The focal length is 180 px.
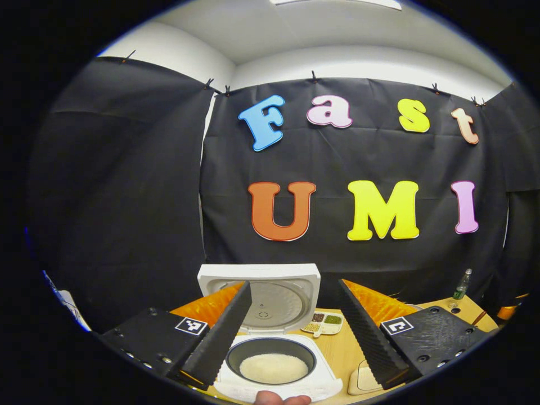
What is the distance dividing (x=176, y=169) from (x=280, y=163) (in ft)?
1.600

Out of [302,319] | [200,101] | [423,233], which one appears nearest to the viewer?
[302,319]

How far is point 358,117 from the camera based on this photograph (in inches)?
26.64

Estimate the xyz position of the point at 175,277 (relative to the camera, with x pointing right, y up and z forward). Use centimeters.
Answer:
(-45.7, -38.2, 68.4)

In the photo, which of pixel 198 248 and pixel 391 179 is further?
pixel 198 248

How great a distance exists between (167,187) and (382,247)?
0.969m

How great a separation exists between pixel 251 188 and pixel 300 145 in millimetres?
316

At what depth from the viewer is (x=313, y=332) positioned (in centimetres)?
44.5

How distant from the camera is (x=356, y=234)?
66.4 cm

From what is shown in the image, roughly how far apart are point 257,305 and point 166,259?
0.577 meters

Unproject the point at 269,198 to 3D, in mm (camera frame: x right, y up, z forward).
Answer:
(-2, 21, 795)

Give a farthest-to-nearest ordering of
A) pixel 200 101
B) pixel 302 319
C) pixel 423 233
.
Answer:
1. pixel 200 101
2. pixel 423 233
3. pixel 302 319

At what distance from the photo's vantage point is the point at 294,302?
299mm

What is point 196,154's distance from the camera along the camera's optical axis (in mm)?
826

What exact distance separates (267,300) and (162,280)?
0.618 m

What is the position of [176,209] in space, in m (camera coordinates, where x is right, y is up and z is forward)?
(-0.430, -0.034, 0.738)

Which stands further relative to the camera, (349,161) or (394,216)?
(349,161)

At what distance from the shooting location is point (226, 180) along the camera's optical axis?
0.850 m

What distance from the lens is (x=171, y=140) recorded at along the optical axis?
0.698 meters

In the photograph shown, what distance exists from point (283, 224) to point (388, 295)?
620 mm

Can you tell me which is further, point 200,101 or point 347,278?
point 200,101

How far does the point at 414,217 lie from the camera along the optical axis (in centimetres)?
57.3

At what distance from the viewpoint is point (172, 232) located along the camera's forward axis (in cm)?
71.4
